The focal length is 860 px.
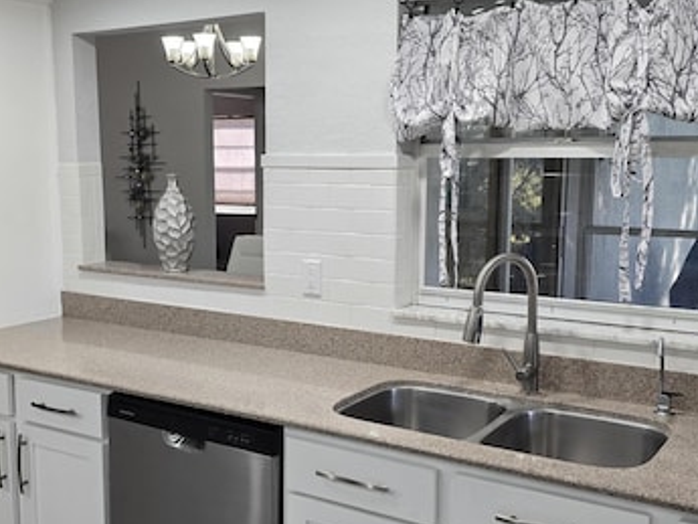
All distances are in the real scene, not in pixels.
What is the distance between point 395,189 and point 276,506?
103 centimetres

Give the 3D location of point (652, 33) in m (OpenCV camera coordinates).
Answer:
(0.77, -0.58, 2.26)

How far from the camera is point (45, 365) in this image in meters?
2.62

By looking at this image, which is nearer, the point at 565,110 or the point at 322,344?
the point at 565,110

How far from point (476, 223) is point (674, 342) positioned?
73 cm

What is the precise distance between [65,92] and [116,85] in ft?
9.04

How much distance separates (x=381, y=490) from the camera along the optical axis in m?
2.06

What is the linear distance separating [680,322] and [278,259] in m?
1.26

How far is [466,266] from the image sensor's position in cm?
279

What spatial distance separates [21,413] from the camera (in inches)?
105

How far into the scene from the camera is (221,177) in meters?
6.36

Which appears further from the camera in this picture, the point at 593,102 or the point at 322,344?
the point at 322,344

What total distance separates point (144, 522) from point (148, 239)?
3.59 metres

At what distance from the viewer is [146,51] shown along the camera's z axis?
5954mm

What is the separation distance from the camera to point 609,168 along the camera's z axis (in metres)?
2.55

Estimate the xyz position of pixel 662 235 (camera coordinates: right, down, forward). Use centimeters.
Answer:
(88, -7, 248)

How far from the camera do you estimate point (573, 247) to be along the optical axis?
105 inches

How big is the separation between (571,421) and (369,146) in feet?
3.36

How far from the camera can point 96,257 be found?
3452mm

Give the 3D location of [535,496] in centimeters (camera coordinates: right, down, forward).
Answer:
(40, 51, 188)
